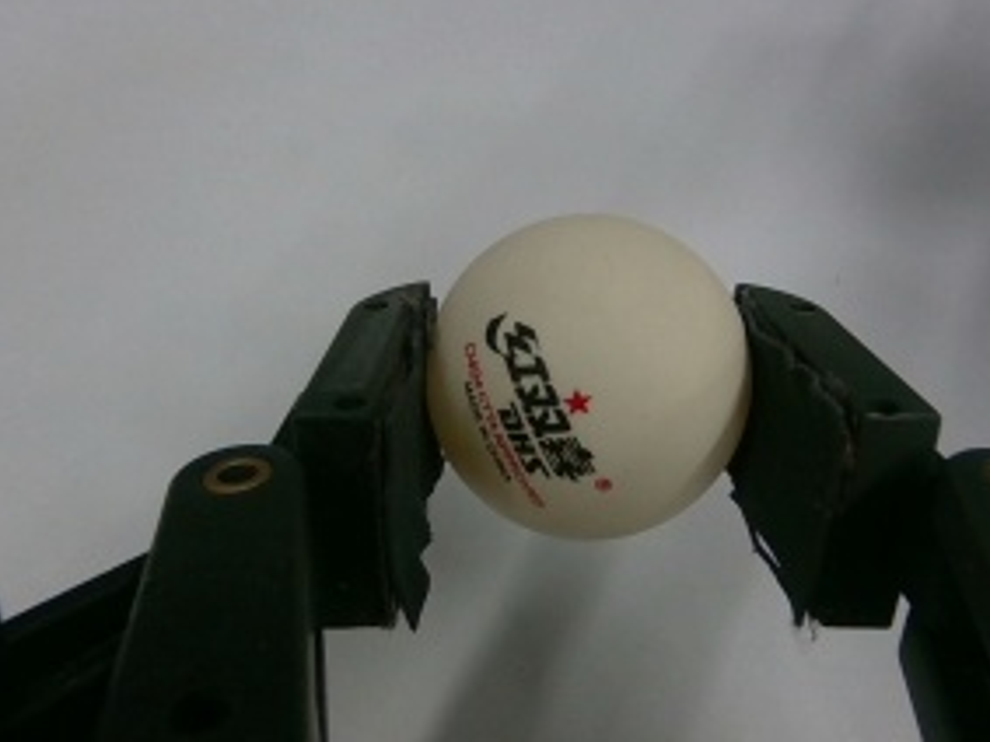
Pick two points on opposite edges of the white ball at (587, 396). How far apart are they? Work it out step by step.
True size: about 3.0 cm
Edges: (587, 218), (587, 537)
Size in pixels = 537 - 218 = 319 px
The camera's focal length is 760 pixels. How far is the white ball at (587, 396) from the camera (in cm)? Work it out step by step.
Distance = focal length * true size / size in pixels = 760 * 3.0 / 319 = 7.1 cm
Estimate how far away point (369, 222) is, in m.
0.182
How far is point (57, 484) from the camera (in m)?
0.143
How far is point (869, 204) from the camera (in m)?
0.193
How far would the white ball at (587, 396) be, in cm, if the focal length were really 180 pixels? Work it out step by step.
Distance = focal length * true size / size in pixels = 180 * 3.0 / 319 = 1.7 cm
